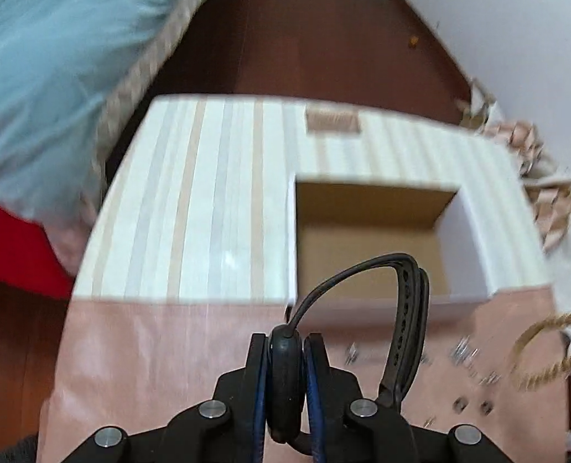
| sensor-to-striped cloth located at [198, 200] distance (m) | 0.373 |
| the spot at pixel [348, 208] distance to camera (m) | 0.345 |
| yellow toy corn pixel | Can't see any yellow toy corn |
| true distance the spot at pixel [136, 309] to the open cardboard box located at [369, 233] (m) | 0.253 |
